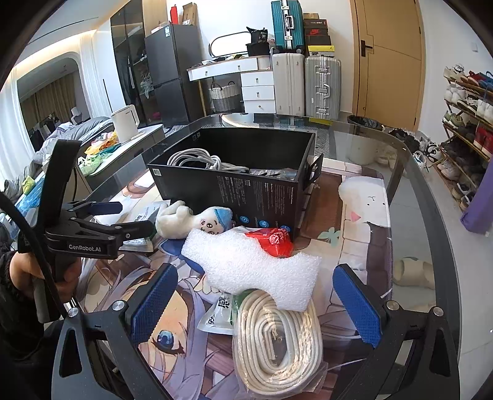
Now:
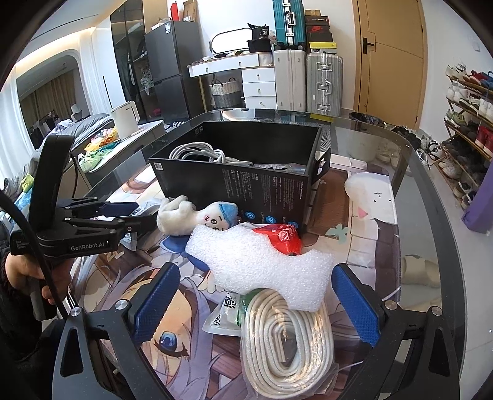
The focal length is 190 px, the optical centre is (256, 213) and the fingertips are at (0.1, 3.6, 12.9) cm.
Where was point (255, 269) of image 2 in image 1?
[245, 270]
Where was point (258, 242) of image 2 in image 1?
[248, 245]
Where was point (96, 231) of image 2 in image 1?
[95, 235]
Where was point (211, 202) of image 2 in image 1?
[207, 207]
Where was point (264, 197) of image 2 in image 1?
[257, 202]
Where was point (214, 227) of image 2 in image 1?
[209, 231]
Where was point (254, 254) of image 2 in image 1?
[244, 256]
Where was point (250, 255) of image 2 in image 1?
[241, 257]
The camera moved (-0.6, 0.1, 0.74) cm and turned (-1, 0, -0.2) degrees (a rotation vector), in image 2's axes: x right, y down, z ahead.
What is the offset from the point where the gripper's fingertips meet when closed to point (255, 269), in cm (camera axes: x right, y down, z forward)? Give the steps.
Same point in image 1: (245, 270)
Lens distortion: small
With the camera's turn undone = (245, 270) rotated by (1, 0, 0.2) degrees = (245, 266)
Disparity in x = 245 - 255 = -10 px
Pixels from centre = 245 - 256 = -11 px
Depth = (focal length · move right - pixels from centre · move ahead) / disparity = (190 · (-0.6) - (-11) · 0.74) / (-10) = (-114 - (-8.14)) / (-10) = -105.86 / (-10) = 10.6 cm
Right of the camera = (x - centre x) · depth / focal length = (255 - 256) · 10.6 / 190 = -0.1 cm
Down from the camera = (y - centre y) · depth / focal length = (269 - 213) · 10.6 / 190 = 3.1 cm
Offset = (right, down, depth) - fingertips = (-0.1, 3.1, 10.6) - (0.1, 3.6, 12.9) = (-0.2, -0.5, -2.3) cm
Between the fingers? yes
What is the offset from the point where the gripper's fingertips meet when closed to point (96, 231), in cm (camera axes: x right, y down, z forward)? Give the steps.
Same point in image 1: (95, 235)
Lens distortion: too large to triangulate
Depth by eye ≈ 12.4 cm
Right of the camera ≈ -14.3 cm
Down from the camera ≈ 1.7 cm
Offset = (right, down, depth) - fingertips = (-14.3, 1.7, 12.4) - (0.1, 3.6, 12.9) = (-14.4, -1.9, -0.5) cm
Between the fingers? no
